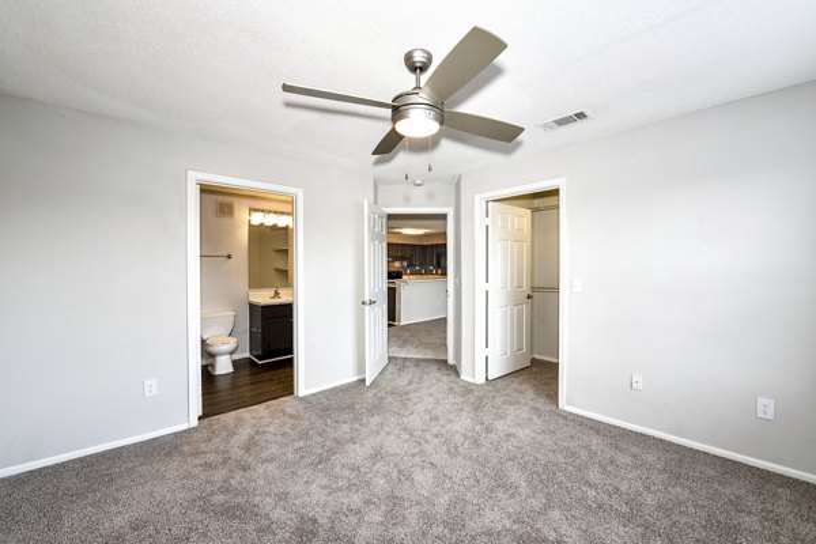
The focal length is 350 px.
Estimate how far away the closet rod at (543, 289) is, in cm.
471.5
